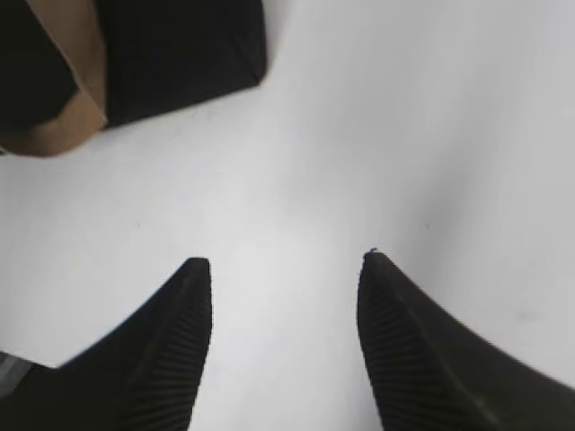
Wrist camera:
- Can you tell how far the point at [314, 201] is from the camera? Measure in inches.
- ~13.0 inches
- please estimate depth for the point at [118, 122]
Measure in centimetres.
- ~32.5 centimetres
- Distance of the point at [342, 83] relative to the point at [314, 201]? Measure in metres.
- ~0.089 metres
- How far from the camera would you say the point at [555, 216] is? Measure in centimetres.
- ~32.6 centimetres
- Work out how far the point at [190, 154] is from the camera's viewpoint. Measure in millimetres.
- ~336 millimetres
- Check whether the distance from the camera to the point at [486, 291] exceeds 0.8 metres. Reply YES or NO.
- NO
